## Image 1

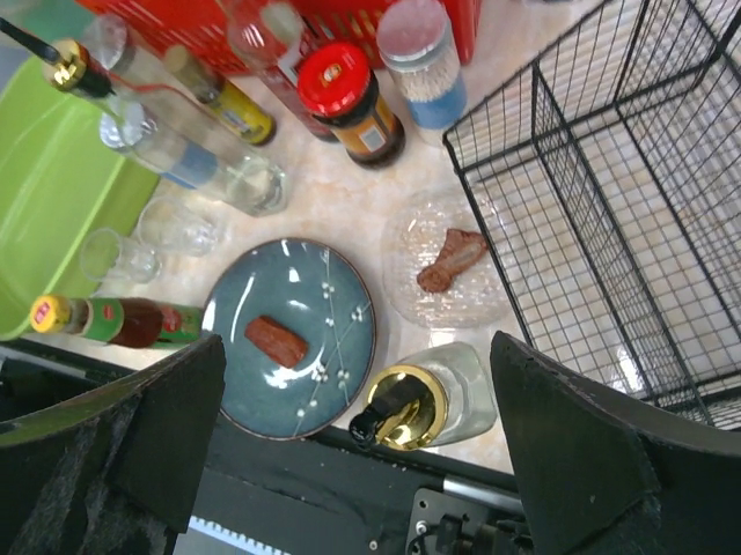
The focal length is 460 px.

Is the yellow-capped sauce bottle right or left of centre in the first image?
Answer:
left
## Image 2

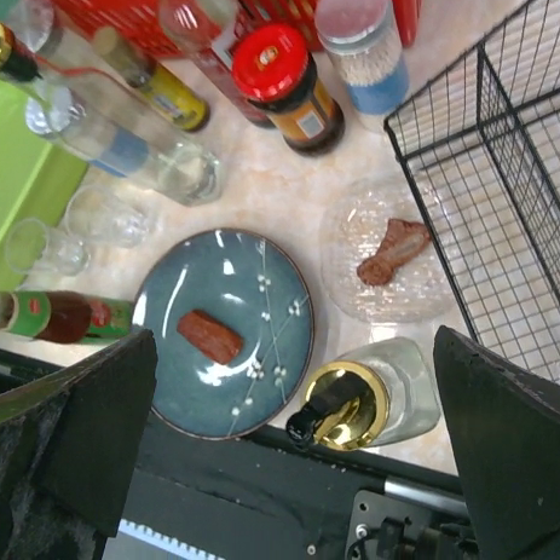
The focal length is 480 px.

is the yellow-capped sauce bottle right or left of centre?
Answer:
left
